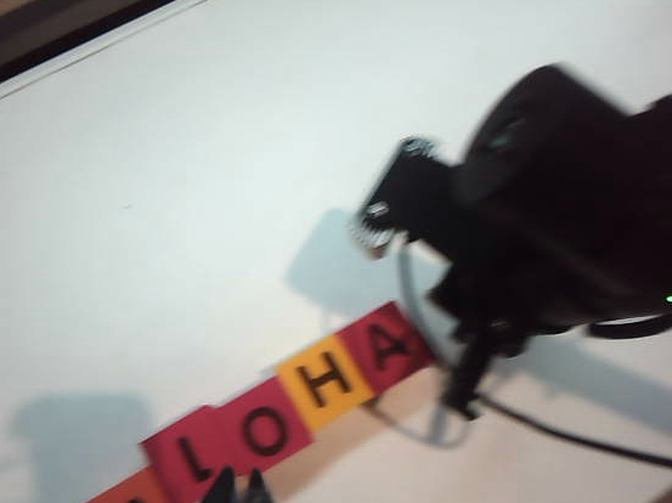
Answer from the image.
teleop here, will the red block @ (389, 350) fit between the pads at 2 cm open? Reply YES or NO.
=> NO
